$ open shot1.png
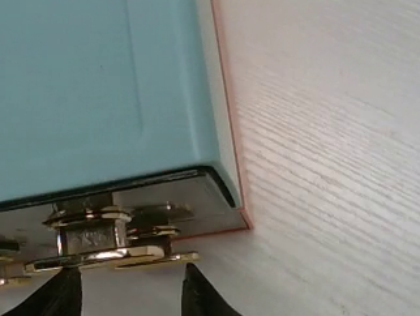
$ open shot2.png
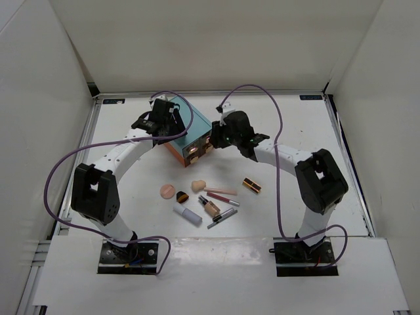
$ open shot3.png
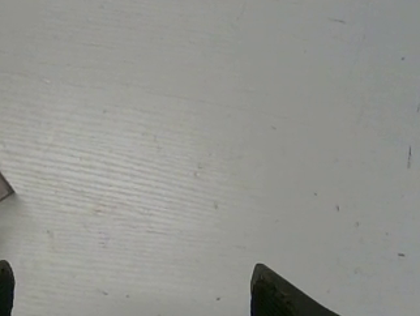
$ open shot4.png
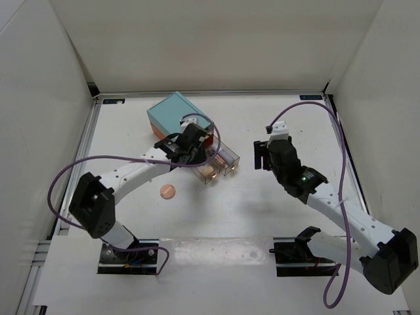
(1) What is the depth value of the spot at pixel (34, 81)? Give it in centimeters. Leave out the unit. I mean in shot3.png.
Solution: 34.1
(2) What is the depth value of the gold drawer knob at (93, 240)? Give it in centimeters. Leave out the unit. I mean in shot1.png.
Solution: 13.3
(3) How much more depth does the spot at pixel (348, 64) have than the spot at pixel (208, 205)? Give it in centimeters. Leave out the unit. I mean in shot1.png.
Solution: 10.7
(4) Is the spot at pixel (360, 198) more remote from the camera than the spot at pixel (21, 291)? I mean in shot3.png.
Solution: Yes.
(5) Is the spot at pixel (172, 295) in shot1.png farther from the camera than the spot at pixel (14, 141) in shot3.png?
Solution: No.
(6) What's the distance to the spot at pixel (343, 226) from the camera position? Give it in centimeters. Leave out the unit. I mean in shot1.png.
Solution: 24.4
